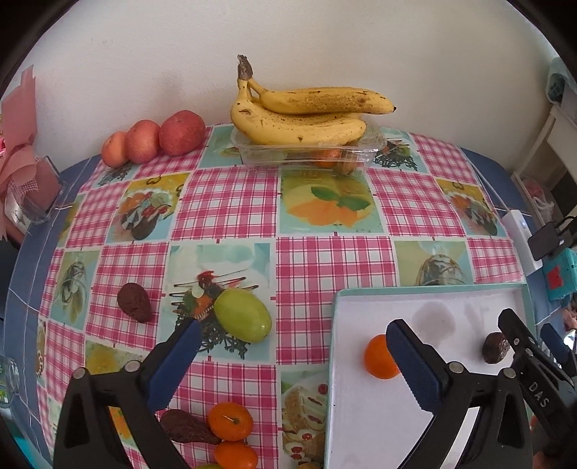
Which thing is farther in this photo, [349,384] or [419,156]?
[419,156]

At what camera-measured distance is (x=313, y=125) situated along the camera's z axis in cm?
21.6

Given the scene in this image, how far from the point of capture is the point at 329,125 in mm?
218

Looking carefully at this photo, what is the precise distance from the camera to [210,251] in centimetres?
21.6

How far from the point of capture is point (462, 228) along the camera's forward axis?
226mm

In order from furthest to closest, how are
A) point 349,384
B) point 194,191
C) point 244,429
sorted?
point 194,191, point 349,384, point 244,429

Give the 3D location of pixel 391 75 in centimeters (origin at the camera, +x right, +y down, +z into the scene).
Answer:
(16.3, -29.3, 24.8)

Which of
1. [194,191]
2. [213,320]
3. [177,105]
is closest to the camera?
[213,320]

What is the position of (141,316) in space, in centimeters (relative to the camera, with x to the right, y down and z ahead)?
(-14.3, 6.0, 16.9)

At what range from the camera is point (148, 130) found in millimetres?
258

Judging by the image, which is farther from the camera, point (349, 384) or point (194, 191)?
point (194, 191)

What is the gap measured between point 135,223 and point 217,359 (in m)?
0.200

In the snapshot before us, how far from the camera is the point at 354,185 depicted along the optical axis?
25.7 centimetres

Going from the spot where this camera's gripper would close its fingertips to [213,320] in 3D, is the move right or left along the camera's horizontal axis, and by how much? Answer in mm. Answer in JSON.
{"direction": "left", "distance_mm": 72}

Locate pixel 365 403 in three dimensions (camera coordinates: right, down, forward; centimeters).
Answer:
(6.3, 12.9, 15.2)

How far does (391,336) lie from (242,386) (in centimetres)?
13.4

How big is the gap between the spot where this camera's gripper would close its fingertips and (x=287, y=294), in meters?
0.070

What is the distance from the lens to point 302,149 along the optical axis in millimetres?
219

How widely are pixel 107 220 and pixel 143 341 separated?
0.192 m

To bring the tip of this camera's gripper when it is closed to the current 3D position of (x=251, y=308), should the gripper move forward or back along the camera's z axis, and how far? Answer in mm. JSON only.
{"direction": "forward", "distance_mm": 32}

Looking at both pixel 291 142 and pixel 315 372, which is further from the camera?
pixel 291 142

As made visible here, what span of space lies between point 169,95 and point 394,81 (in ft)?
1.267

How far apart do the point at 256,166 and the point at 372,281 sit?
0.674 ft

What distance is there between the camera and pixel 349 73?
0.838 ft

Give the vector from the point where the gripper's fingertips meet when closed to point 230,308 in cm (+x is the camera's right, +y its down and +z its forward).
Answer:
(-4.7, 0.7, 3.0)

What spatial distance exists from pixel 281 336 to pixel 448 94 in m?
0.474

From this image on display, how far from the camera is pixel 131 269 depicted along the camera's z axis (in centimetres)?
20.7
